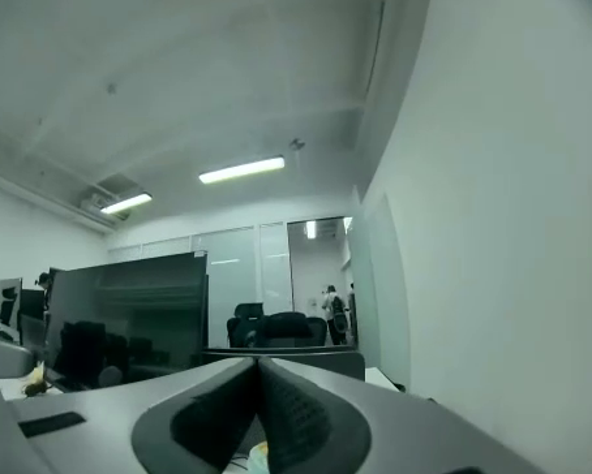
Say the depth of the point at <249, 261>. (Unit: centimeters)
357.3 cm.

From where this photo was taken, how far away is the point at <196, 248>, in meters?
3.755 m.

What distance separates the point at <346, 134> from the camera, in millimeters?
3962 mm.

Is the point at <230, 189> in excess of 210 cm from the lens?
Yes.

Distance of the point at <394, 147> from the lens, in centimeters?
219.2 cm.

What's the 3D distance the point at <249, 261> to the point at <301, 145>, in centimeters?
216.6 cm.

